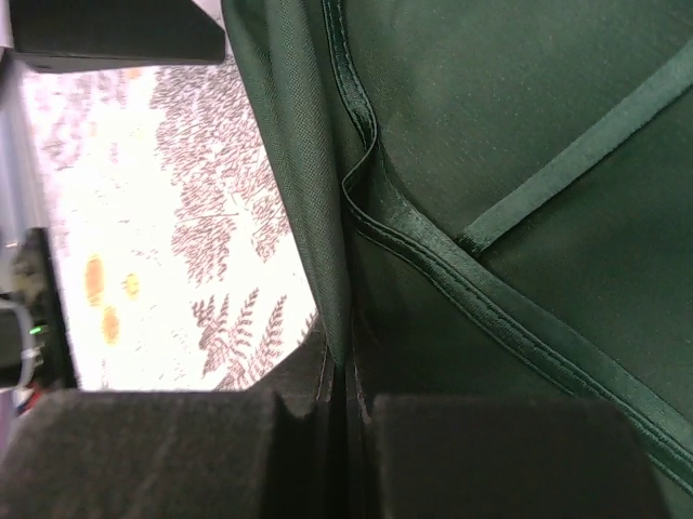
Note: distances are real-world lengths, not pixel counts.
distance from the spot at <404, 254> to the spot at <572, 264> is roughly 4.8 cm
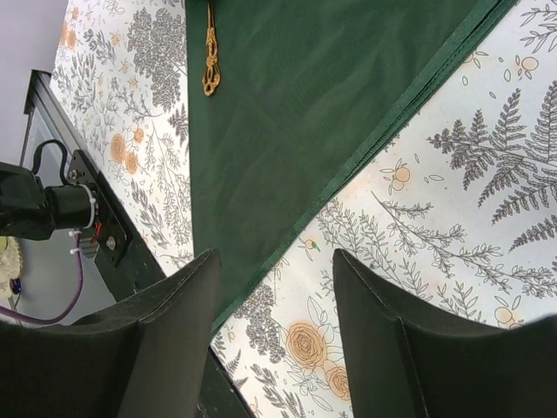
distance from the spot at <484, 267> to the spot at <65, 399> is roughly 22.3 cm
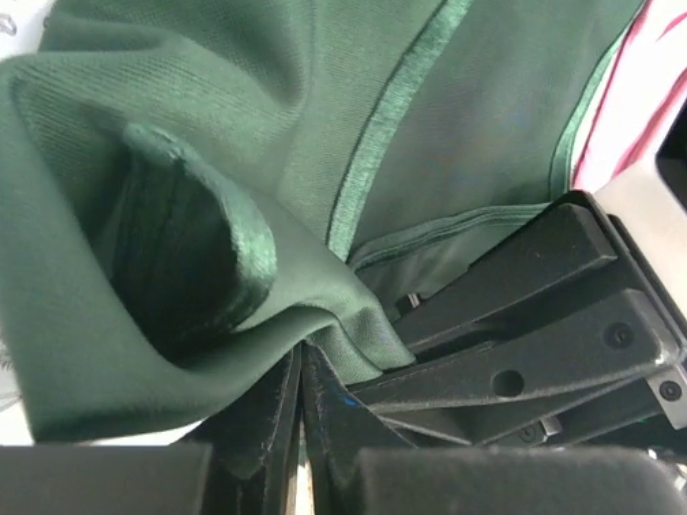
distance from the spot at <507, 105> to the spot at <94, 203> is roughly 17.6 cm
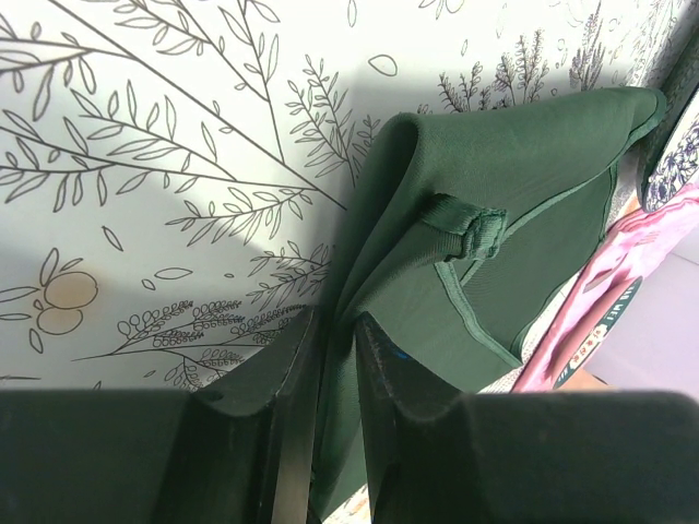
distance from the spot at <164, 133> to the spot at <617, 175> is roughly 32.4 cm
